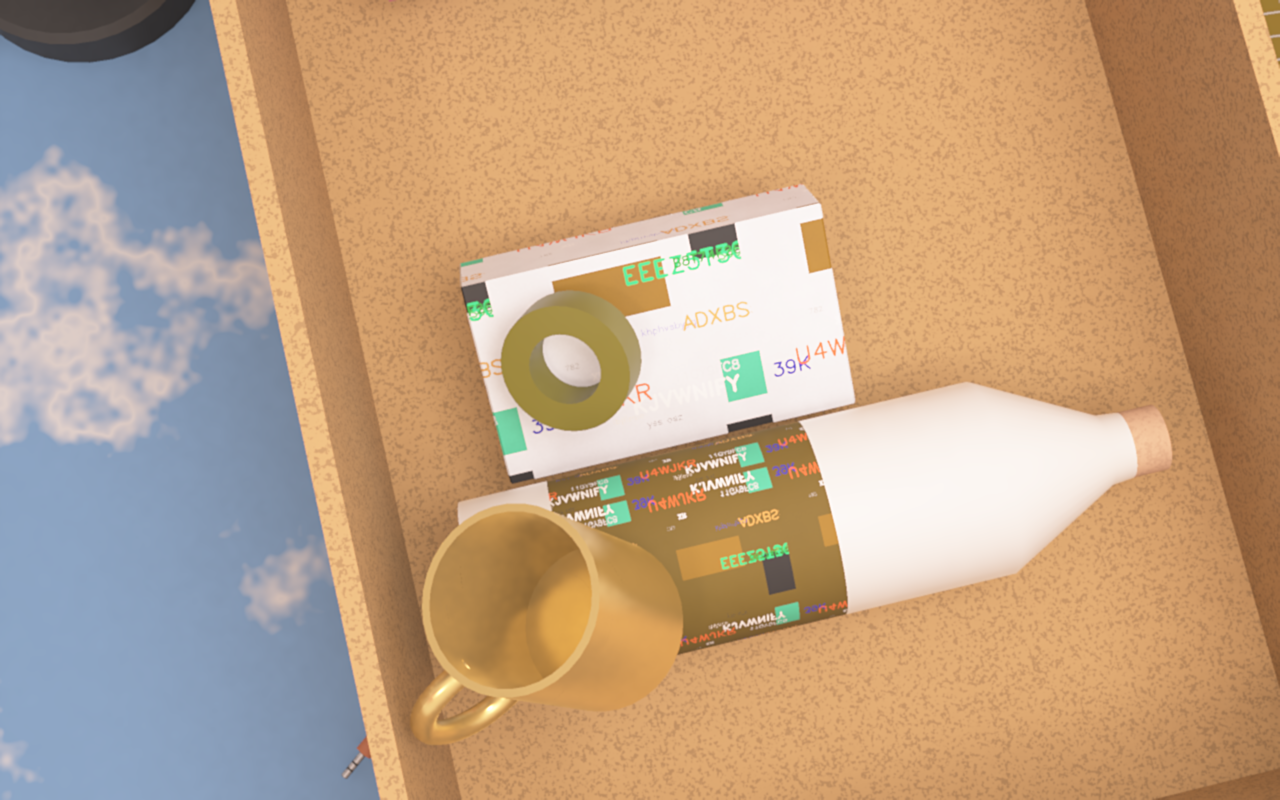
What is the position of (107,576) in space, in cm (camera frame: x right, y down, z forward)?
(-25.0, 8.3, 83.4)

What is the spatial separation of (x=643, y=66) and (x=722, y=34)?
42 mm

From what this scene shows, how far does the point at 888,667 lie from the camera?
82.6 cm

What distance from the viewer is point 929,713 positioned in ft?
2.70

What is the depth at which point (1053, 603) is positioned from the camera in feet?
2.72

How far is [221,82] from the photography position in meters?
0.87

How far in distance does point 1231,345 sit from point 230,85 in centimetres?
44.1

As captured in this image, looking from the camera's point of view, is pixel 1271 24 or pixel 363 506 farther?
pixel 1271 24

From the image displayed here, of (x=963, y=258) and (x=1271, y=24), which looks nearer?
(x=963, y=258)

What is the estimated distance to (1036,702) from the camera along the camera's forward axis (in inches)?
32.42

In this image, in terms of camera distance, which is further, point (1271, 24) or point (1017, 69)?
point (1271, 24)

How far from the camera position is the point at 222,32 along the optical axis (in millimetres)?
694

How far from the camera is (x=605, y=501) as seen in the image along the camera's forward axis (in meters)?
0.76

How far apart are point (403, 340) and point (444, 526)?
91mm

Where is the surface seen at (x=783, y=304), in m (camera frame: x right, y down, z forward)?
(0.064, -0.042, 0.789)

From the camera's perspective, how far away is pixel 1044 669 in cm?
82.6

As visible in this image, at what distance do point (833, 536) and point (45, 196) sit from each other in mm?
416
